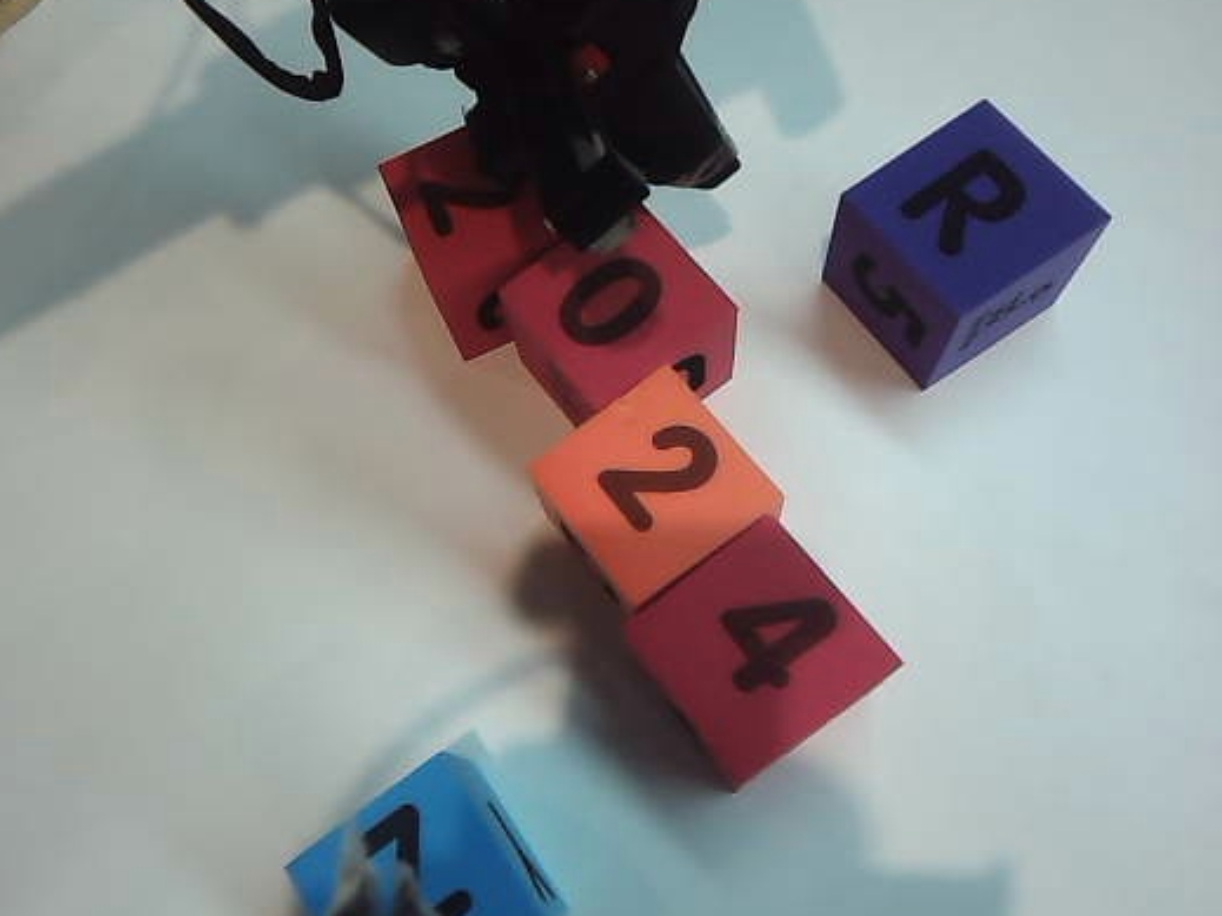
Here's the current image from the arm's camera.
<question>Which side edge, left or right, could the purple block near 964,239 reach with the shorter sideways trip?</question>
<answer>Right.</answer>
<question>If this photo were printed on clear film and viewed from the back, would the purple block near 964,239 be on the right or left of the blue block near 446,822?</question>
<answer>Left.</answer>
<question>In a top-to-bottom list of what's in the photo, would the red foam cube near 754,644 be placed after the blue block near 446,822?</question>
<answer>No.</answer>
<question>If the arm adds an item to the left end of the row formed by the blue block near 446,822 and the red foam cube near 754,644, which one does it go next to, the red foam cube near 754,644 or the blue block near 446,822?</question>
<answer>The blue block.</answer>
